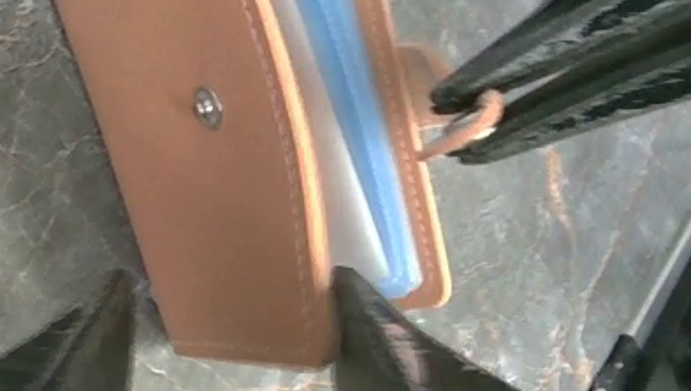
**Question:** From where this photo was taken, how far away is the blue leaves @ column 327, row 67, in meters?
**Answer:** 0.161 meters

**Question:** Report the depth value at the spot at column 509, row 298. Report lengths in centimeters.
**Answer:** 29.8 centimeters

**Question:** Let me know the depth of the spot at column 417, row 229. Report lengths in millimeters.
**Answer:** 173 millimeters

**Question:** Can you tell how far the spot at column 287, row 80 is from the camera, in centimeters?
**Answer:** 13.0 centimeters

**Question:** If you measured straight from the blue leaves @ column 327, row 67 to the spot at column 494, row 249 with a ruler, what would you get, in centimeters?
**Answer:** 15.5 centimeters

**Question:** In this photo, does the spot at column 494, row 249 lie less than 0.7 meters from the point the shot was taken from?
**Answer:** yep

